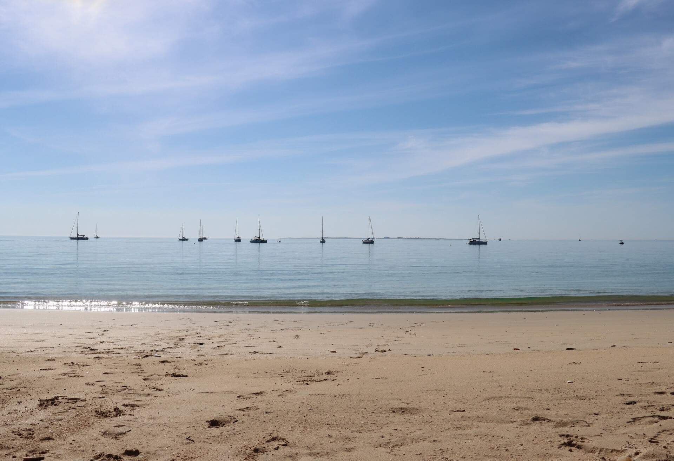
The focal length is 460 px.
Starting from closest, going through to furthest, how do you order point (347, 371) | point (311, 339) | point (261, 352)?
point (347, 371), point (261, 352), point (311, 339)

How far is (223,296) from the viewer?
3048cm

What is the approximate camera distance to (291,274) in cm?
4997

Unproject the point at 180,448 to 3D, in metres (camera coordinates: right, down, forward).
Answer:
(-1.73, 2.40, 5.10)

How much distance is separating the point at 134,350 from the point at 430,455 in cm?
847

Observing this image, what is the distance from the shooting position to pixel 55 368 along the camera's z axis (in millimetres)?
8531

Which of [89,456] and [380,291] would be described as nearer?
[89,456]

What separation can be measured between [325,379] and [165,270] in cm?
4983

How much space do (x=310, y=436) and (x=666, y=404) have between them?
482cm

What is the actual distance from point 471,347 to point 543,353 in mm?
2130

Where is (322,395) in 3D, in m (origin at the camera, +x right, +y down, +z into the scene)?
(-0.21, 2.48, 6.97)

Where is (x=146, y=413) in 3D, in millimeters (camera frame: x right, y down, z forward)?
(-2540, 2427, 6160)

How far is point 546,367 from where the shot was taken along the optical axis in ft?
28.2

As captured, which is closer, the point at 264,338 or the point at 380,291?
the point at 264,338

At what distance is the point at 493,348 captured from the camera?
1200cm

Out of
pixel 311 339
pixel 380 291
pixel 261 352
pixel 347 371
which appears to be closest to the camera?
pixel 347 371

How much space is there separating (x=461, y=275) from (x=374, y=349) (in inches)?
1595

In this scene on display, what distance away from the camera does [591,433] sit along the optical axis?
17.6ft

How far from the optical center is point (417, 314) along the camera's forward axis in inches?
843

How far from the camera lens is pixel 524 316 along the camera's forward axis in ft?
66.9

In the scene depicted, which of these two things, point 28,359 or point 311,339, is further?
point 311,339

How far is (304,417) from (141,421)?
2.06 meters

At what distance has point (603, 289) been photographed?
116 ft
